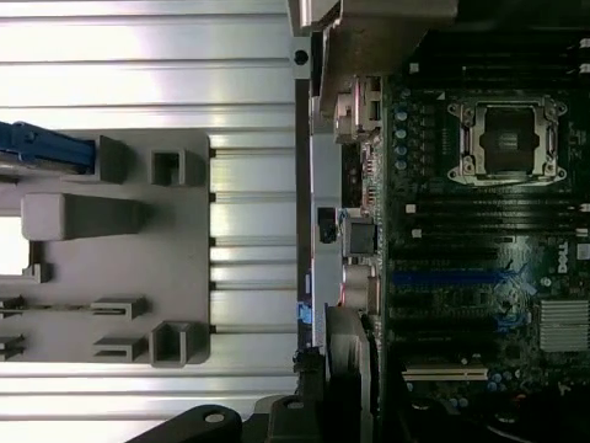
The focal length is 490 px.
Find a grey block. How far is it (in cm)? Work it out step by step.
Location: (54, 217)
Edge pixels: (82, 196), (82, 238)
Apparent span = 238 - 196 = 42 px
True span ≈ 2.7 cm
Distance = focal length × true span / apparent span = 490 × 2.7 / 42 = 31.5 cm
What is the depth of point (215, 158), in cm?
43.2
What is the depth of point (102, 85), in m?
0.432
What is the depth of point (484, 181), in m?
0.411
